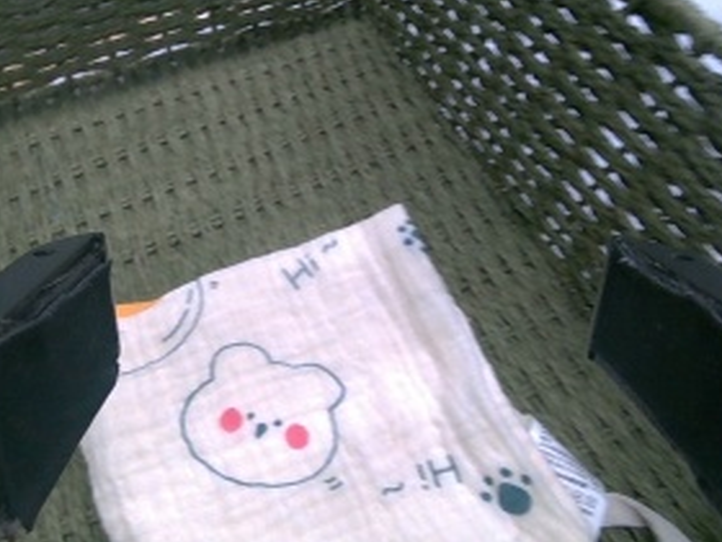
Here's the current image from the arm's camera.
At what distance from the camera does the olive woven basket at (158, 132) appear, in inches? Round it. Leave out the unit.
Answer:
11
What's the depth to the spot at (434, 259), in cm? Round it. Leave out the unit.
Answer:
25
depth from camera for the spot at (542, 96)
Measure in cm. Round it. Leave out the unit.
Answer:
22
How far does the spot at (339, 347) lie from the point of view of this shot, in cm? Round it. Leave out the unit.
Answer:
21
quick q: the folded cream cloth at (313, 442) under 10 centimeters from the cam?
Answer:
no
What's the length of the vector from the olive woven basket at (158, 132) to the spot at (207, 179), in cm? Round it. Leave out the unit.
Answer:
4
